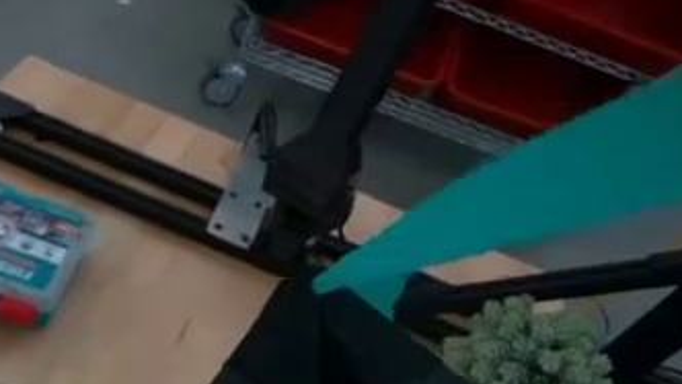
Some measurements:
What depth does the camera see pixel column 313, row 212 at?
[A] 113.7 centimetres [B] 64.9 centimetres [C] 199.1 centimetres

B

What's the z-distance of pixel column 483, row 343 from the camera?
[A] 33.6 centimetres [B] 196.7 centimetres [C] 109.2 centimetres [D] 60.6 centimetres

D

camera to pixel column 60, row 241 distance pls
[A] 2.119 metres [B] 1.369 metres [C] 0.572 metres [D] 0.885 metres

C

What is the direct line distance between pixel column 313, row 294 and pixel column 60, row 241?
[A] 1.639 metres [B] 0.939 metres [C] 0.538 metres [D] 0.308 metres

C

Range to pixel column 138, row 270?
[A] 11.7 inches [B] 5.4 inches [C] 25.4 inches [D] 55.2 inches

C

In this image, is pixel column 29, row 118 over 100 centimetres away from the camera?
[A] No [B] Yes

A

